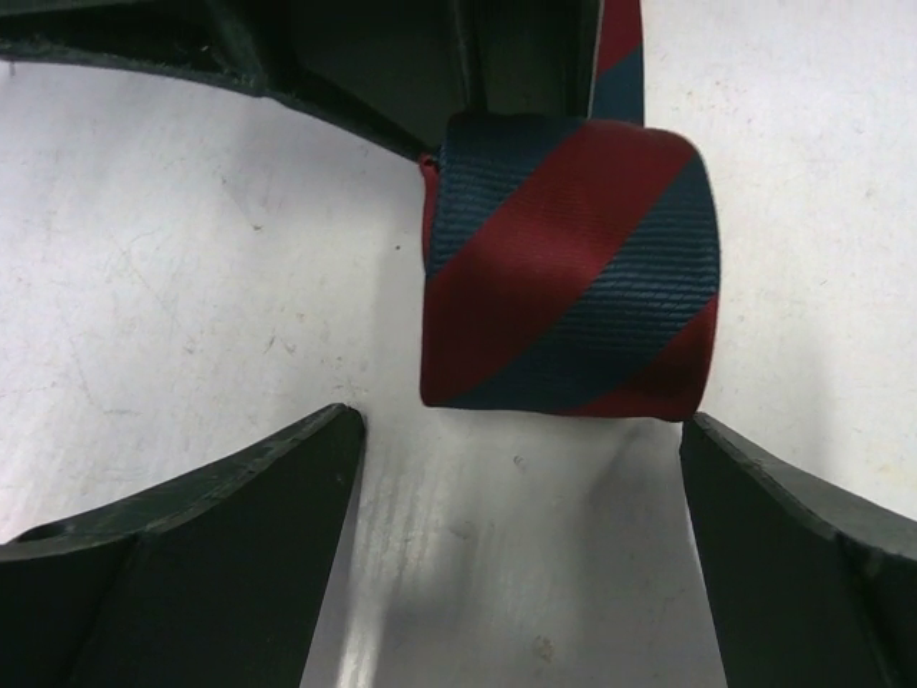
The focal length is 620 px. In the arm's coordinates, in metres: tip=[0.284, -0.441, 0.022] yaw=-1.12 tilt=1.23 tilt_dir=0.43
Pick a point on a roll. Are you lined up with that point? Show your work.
Roll: pixel (572, 273)
Spot straight below the gripper: (517, 422)
Error right in the picture ≈ 0.007 m
Error up in the picture ≈ 0.011 m
Picture right, in the arm's axes = (cos(yaw), sin(yaw)) = (cos(-1.12), sin(-1.12)) = (0.436, -0.900)
Picture up, in the arm's axes = (-sin(yaw), cos(yaw)) = (0.900, 0.436)
Move = error right * picture right + error up * picture up = 0.007 * (0.436, -0.900) + 0.011 * (0.900, 0.436) = (0.013, -0.002) m
Goal = tip + move = (0.284, -0.441) + (0.013, -0.002) = (0.297, -0.443) m
Length of the move = sqrt(0.013^2 + (-0.002)^2) = 0.013 m
Lined up (within 0.02 m)? 0.013 < 0.02, so yes
